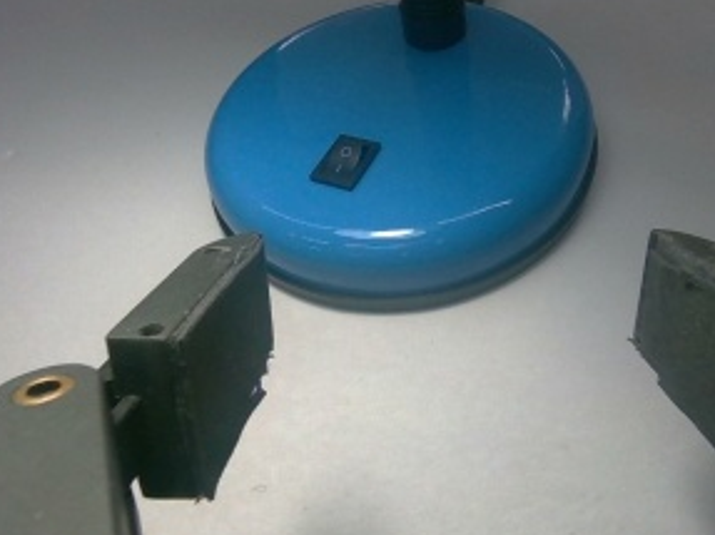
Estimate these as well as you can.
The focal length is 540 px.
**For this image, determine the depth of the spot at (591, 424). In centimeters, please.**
13.7 cm

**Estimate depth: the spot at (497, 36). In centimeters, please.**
20.1 cm

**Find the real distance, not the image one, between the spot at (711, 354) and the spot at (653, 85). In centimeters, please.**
16.7 cm

